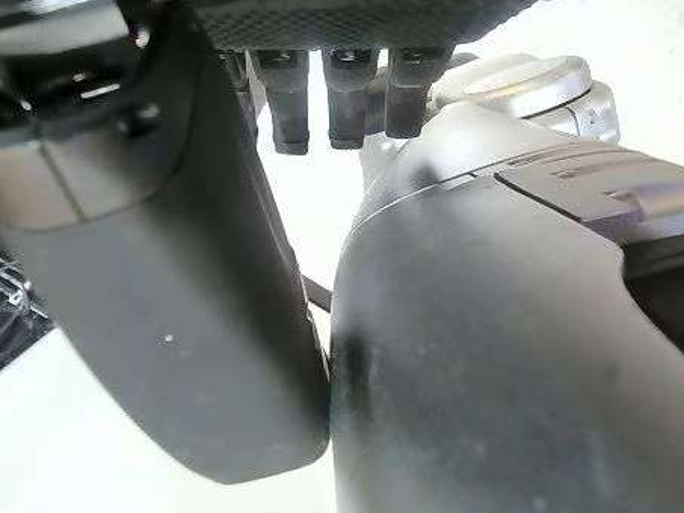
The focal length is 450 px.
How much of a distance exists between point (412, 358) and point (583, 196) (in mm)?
44

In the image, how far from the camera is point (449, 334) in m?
0.065

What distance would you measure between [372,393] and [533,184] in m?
0.052

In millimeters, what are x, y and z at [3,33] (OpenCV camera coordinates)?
(-34, -22, 43)

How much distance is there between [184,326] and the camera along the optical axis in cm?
6.1

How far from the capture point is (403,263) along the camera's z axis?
8.4 cm

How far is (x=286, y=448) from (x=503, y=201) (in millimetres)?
61

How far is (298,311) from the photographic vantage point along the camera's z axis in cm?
7.6

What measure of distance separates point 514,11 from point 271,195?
0.042m

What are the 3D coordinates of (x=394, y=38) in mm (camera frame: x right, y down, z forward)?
(9, -36, 74)

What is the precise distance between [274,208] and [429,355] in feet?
0.101

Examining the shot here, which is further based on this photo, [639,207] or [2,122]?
[639,207]

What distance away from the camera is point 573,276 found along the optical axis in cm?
6.3

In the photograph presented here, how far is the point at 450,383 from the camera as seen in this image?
60mm

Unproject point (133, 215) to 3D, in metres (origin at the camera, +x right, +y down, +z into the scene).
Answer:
(-0.023, -0.005, 0.048)

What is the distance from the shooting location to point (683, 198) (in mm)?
78

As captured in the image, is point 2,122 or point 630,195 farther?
point 630,195

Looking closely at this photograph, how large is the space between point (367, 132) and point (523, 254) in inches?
4.25

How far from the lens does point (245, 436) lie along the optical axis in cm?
7.9

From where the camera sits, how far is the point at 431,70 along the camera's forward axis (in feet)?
0.379

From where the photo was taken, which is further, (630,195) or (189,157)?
(630,195)
